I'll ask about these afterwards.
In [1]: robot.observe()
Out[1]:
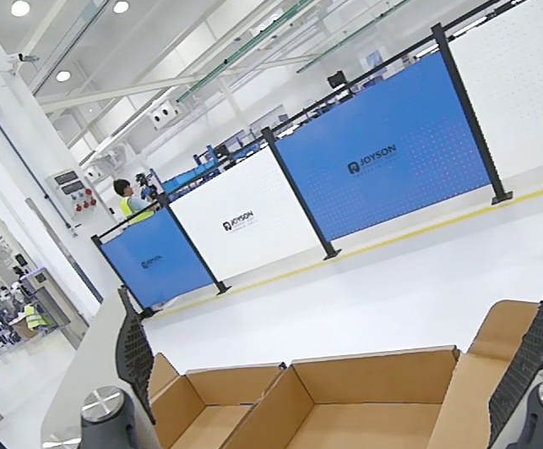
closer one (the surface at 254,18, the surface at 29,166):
surface at 29,166
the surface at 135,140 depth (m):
5.41
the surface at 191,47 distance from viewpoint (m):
5.26
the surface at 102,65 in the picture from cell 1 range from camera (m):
5.26
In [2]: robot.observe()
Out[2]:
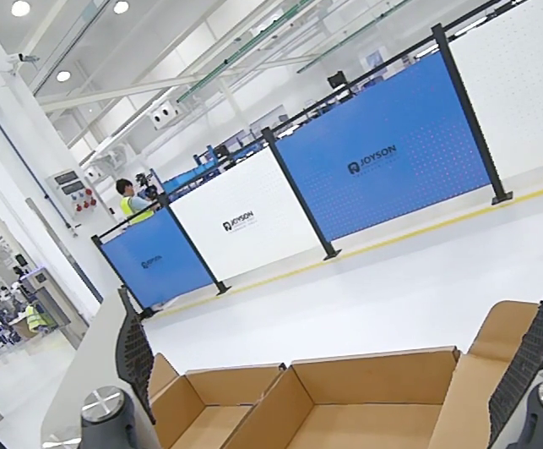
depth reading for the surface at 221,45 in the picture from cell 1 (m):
5.05
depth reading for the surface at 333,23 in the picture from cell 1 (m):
4.75
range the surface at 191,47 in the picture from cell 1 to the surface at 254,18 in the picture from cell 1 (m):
0.87
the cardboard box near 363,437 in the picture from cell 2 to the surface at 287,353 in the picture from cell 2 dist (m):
1.73
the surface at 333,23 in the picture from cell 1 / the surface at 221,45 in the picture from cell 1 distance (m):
1.34
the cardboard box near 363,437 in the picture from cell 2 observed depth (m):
0.40
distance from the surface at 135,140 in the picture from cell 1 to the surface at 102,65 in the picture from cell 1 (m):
0.90
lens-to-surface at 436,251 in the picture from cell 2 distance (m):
2.20
